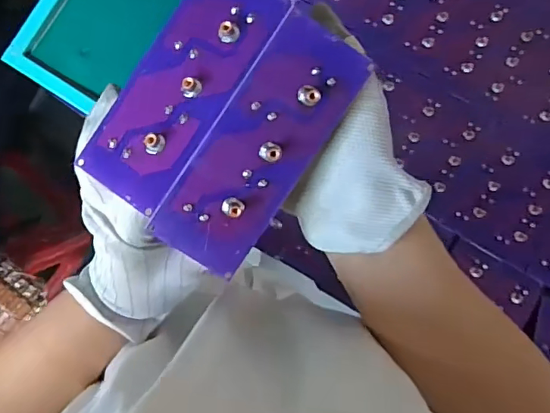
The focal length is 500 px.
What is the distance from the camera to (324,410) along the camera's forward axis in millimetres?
241

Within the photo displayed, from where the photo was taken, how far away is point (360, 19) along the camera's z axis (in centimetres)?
59.7

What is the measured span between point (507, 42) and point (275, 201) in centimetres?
49.1

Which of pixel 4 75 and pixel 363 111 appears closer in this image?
pixel 363 111

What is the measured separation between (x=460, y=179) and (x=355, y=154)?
380mm

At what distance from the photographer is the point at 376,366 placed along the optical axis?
0.289 metres

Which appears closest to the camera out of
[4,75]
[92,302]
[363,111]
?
[363,111]

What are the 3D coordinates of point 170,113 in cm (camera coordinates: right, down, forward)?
(-5.6, -5.0, 25.8)

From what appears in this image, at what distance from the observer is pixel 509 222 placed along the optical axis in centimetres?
63.4

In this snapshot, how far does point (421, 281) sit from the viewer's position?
0.308m

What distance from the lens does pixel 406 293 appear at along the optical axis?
1.017 ft

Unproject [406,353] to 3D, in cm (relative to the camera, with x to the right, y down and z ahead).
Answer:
(7.2, 8.1, 31.2)

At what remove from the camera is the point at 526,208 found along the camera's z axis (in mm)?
634

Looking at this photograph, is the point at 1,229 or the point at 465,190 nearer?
the point at 465,190

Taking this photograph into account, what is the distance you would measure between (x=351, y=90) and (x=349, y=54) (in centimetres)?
1.9

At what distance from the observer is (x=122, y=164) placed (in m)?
0.258

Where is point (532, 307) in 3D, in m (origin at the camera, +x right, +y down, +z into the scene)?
(0.285, 0.108, 0.635)

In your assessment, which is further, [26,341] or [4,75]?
[4,75]

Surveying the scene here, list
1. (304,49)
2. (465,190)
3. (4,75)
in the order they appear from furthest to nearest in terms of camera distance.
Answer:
(4,75) > (465,190) > (304,49)

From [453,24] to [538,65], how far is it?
0.363 ft

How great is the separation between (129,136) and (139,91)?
25 millimetres

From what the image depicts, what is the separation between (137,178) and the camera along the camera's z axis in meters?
0.258

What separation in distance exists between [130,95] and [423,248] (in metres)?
0.189
